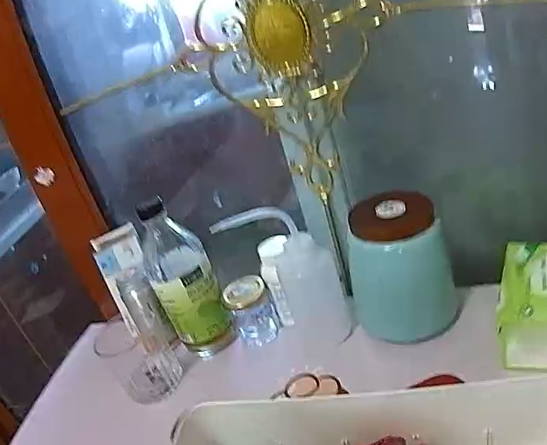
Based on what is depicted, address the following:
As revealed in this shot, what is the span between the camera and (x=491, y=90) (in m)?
0.448

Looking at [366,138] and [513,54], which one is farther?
[366,138]

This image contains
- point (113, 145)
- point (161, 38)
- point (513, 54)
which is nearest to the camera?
point (513, 54)

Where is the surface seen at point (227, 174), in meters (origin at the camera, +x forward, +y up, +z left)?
(0.564, 0.057, 0.055)

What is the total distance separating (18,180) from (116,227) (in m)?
0.218

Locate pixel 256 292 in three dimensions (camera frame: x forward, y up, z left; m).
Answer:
(0.531, -0.077, 0.019)

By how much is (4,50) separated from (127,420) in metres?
0.486

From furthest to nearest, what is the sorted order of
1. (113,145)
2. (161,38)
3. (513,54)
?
1. (113,145)
2. (161,38)
3. (513,54)

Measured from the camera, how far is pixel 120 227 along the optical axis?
0.633 m

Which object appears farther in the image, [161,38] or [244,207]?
[244,207]

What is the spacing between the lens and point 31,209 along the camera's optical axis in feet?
2.345

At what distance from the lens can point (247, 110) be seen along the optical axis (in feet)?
1.709

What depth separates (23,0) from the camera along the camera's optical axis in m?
0.499

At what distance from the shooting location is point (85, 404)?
0.550 meters

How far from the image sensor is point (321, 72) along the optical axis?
0.480 meters

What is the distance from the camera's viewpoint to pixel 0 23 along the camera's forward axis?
0.498 metres

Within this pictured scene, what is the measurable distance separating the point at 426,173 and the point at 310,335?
0.221 metres

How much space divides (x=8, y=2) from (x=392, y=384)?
632mm

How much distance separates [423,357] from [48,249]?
0.623 metres

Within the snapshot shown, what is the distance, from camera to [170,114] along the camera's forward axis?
0.541 m

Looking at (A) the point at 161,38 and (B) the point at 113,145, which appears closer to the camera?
(A) the point at 161,38

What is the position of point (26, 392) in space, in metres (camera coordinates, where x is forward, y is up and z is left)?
(1.010, -0.373, 0.623)

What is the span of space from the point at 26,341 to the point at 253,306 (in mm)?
644
